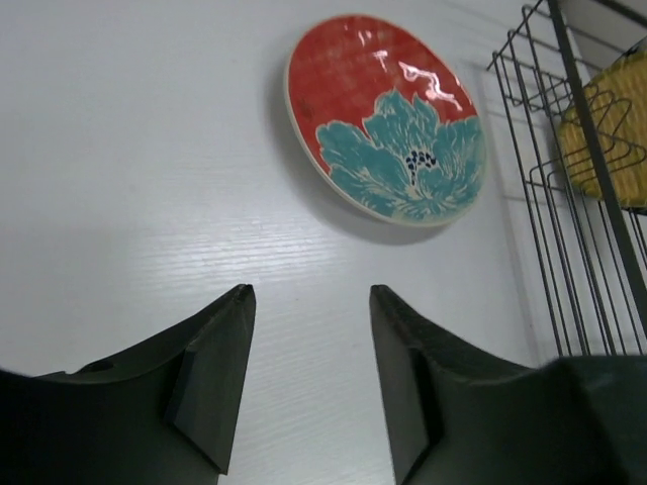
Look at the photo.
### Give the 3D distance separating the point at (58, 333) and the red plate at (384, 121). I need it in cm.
30 centimeters.

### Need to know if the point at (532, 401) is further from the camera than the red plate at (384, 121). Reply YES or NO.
NO.

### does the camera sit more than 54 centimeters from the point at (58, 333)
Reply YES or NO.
NO.

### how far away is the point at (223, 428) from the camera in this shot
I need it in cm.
11 centimeters.

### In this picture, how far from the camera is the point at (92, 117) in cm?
26 centimeters.

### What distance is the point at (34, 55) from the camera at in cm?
26 centimeters.

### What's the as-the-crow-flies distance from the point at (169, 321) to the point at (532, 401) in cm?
24 centimeters.

